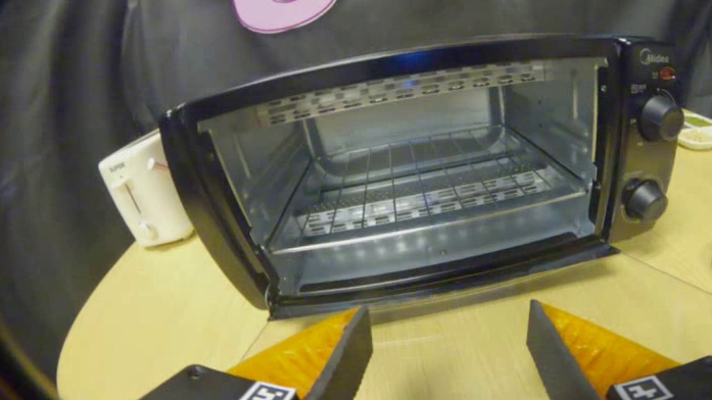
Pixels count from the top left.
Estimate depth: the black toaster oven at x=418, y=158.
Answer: 38.1 centimetres.
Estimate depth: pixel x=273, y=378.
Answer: 9.3 centimetres.
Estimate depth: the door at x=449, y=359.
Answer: 19.4 centimetres.
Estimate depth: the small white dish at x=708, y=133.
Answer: 31.7 centimetres.
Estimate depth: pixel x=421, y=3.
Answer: 54.2 centimetres.
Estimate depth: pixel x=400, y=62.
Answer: 15.2 centimetres.
